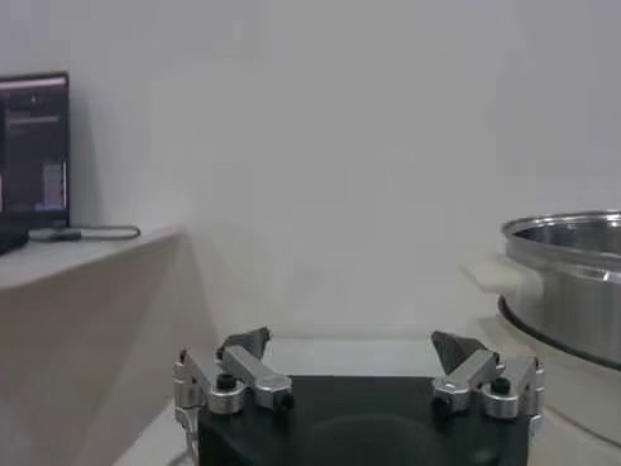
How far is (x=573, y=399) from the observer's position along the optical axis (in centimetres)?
28.8

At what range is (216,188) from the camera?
2.336ft

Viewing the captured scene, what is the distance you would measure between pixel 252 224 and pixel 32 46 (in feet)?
1.608

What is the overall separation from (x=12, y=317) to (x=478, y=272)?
865 mm

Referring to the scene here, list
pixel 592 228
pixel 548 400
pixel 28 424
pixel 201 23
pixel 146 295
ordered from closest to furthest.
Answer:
pixel 548 400
pixel 592 228
pixel 201 23
pixel 146 295
pixel 28 424

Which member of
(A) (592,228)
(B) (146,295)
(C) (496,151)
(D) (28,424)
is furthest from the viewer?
(D) (28,424)

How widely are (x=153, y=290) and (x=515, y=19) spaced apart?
2.396 ft

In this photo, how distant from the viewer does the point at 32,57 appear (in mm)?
744

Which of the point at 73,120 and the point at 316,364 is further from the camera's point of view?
the point at 73,120

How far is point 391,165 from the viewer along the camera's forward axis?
2.132 ft

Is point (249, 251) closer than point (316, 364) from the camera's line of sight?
No

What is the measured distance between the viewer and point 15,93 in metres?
0.721

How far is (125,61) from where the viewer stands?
71.3 centimetres

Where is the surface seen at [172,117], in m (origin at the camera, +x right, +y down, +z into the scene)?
(-0.229, -0.193, 0.710)

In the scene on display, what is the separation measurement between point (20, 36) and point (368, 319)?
76.7 centimetres

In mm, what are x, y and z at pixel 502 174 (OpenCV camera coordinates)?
(294, -90, 617)

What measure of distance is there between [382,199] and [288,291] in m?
0.221

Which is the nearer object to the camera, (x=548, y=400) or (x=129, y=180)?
(x=548, y=400)

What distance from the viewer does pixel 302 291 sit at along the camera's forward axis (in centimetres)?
70.6

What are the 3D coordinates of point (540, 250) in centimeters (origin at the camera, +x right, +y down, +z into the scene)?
(17.5, 1.3, 30.5)

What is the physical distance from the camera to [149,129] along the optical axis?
721mm

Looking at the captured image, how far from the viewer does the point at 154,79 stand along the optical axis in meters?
0.708

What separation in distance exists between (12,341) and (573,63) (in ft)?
3.567
